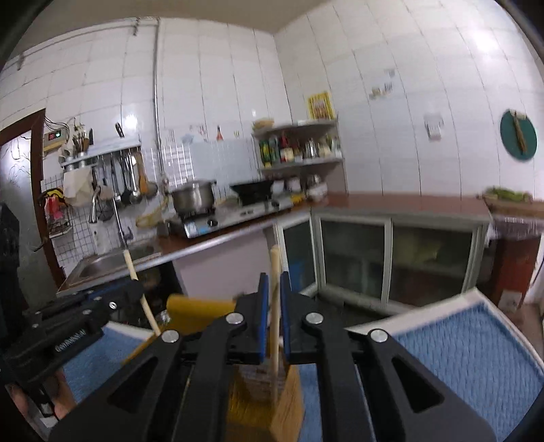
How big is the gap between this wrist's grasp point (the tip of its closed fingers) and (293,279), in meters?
1.274

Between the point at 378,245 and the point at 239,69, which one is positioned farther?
the point at 239,69

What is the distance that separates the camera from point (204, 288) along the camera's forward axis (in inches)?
39.64

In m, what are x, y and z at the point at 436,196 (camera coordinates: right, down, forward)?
(1.155, -0.194, 1.139)

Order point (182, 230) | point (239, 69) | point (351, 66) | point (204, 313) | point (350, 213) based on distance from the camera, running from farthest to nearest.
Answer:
point (239, 69), point (351, 66), point (350, 213), point (182, 230), point (204, 313)

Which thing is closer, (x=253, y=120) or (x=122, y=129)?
(x=122, y=129)

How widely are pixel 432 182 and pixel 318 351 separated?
159.2cm

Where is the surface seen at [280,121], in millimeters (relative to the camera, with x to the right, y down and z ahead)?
(81, -1018, 1912)

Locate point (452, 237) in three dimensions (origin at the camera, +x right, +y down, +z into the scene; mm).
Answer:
(863, 69, 728)

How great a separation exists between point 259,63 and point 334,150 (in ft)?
3.999

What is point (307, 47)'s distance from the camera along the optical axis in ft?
4.951

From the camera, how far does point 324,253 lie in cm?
141.4

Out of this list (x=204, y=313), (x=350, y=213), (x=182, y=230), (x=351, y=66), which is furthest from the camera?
(x=351, y=66)

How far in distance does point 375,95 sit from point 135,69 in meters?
1.868

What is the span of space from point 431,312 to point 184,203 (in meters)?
1.136

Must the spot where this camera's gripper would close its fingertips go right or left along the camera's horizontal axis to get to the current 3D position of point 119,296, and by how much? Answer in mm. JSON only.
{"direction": "left", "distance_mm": 123}

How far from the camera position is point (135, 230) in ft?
3.819

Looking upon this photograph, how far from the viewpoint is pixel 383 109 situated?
1.266m

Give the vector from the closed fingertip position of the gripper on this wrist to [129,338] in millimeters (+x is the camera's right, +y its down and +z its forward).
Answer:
(-310, 212, 194)

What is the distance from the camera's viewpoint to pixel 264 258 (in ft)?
4.144

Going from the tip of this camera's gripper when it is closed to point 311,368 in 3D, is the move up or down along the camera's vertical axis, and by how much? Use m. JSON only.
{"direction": "down", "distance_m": 0.167}

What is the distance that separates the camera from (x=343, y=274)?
1346 millimetres

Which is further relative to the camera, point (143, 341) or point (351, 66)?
point (351, 66)

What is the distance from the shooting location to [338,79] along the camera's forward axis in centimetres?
144.2

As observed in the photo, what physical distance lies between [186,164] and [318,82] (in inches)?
54.71

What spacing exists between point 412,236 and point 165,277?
1287 millimetres

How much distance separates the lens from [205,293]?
1009mm
